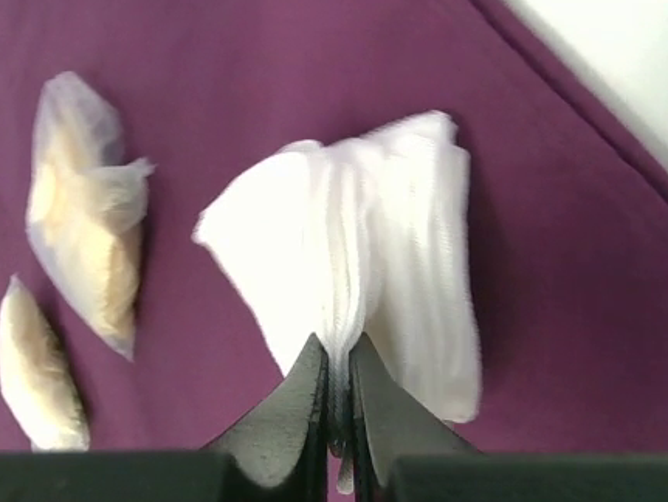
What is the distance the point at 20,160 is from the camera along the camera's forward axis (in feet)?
1.19

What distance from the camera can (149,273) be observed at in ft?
0.88

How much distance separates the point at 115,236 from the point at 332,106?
0.381 feet

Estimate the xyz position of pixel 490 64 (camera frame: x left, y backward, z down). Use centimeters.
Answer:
(-3.5, -13.3, -4.1)

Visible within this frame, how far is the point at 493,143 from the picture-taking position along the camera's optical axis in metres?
0.14

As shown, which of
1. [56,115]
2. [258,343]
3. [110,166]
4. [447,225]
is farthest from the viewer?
[56,115]

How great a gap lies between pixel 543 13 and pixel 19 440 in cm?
49.7

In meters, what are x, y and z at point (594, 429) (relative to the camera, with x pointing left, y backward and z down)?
(-0.056, -0.126, 0.039)

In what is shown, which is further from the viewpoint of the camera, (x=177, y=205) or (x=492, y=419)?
(x=177, y=205)

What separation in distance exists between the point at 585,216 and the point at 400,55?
6.1cm

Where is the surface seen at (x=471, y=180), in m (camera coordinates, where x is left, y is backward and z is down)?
(-0.032, -0.140, -0.016)

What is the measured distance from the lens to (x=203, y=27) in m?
0.21

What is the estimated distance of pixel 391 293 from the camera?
0.14 metres

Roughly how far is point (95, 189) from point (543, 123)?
0.18 metres

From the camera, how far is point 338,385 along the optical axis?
12.4cm

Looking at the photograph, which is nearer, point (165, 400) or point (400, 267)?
point (400, 267)

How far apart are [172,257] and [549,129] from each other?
0.17m

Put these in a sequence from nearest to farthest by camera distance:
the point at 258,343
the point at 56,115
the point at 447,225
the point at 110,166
the point at 447,225
the point at 258,343
the point at 110,166
the point at 56,115

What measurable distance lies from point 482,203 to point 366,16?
59 mm

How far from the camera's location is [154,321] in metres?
0.27

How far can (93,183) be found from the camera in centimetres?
24.0

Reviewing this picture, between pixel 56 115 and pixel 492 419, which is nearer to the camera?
pixel 492 419

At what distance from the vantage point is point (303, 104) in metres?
0.18
